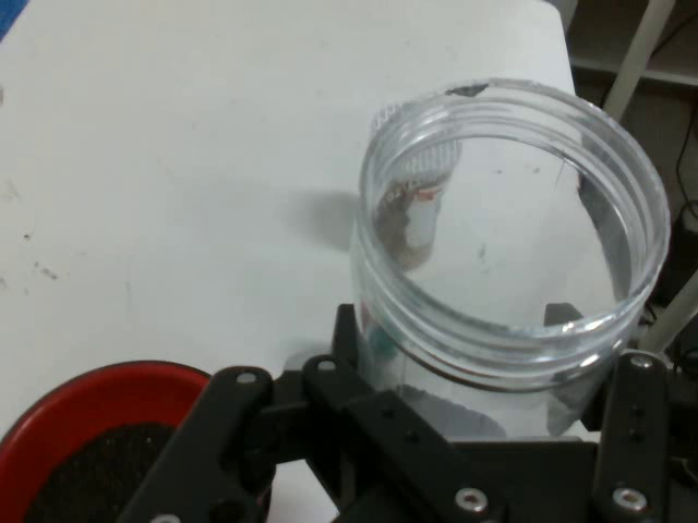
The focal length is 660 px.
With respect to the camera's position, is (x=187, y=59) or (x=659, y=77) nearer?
(x=187, y=59)

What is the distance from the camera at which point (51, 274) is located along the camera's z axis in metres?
0.516

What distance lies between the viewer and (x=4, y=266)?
0.517 meters

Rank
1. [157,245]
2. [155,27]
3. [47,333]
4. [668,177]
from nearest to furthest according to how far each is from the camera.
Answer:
[47,333] < [157,245] < [155,27] < [668,177]

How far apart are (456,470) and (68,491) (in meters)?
0.355

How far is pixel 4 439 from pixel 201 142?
0.324m

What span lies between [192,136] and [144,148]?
0.044m

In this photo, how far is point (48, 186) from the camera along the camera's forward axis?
22.37 inches

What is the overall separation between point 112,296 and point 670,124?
1.411m

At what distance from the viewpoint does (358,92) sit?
67.2 cm

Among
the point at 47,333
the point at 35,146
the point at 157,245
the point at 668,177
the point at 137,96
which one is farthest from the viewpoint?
the point at 668,177

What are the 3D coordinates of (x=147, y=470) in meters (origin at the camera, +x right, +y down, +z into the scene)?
(-0.122, 0.127, 0.402)

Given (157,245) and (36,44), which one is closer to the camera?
(157,245)

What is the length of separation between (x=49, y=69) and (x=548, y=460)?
0.677 metres

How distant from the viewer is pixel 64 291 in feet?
1.664

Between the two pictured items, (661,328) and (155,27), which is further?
(661,328)

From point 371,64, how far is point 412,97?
0.065m

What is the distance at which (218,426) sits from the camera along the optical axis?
0.123 metres

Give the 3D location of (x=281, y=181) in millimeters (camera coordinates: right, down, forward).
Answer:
(-61, -71, 591)

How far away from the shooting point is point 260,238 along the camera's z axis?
1.809 ft

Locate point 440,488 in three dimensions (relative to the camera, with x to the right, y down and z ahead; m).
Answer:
(0.013, 0.033, 0.096)

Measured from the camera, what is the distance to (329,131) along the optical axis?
2.082 ft

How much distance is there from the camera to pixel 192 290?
0.516 metres
